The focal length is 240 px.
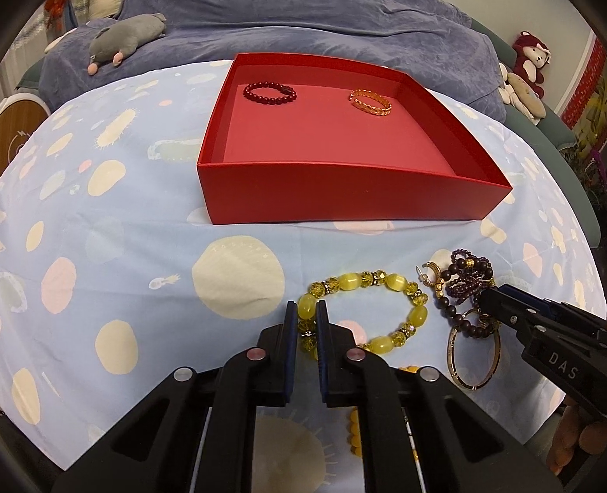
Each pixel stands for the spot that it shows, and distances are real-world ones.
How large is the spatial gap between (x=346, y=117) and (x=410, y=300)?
0.675 ft

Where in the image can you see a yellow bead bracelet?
[367,304]

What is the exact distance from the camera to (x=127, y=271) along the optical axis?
0.121 m

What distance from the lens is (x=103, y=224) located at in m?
0.134

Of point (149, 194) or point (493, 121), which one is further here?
point (493, 121)

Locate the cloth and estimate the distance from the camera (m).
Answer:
[110,235], 0.131 m

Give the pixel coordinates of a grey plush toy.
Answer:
(123,35)

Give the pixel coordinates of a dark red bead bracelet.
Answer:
[269, 93]

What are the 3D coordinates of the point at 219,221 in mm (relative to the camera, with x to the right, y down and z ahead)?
(-52, -16, 141)

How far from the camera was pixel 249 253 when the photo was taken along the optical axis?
139mm

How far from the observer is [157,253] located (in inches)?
5.15

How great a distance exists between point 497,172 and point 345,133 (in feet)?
0.515

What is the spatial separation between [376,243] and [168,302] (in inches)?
5.29

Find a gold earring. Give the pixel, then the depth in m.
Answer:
[431,273], 0.149 m

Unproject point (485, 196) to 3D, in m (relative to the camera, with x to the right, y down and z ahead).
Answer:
(0.150, -0.041, 0.152)

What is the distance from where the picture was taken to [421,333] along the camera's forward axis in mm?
128

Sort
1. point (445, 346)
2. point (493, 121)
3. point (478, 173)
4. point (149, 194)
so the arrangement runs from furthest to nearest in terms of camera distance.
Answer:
point (493, 121), point (478, 173), point (149, 194), point (445, 346)

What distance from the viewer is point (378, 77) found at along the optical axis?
267 mm

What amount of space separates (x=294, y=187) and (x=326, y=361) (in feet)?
0.286

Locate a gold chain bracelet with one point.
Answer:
(370, 102)

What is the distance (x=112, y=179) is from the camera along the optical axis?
0.155 m

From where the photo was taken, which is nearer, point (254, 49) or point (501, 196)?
point (501, 196)

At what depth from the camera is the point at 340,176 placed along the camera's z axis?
122 mm
